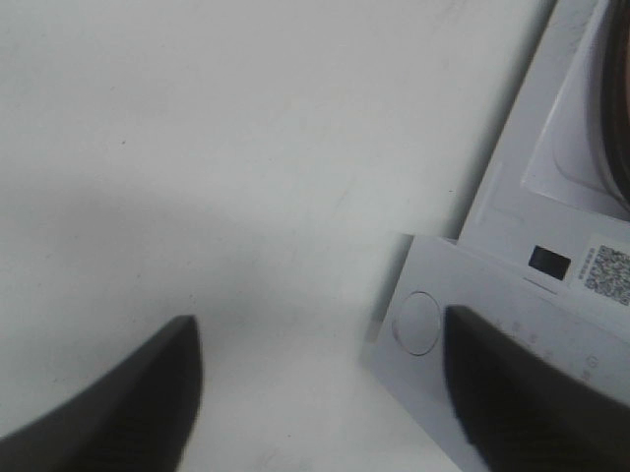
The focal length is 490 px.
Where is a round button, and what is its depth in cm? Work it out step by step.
Position in the image: (416, 324)
Opposite edges: (403, 348), (433, 299)
Size in pixels = √((433 − 403)² + (348 − 299)²) = 57 px
Actual size ≈ 3.4 cm
Distance from the camera = focal length × actual size ÷ size in pixels = 490 × 3.4 ÷ 57 = 29.2 cm
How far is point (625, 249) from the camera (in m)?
0.203
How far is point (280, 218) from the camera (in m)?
0.273
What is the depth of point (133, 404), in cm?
7.6
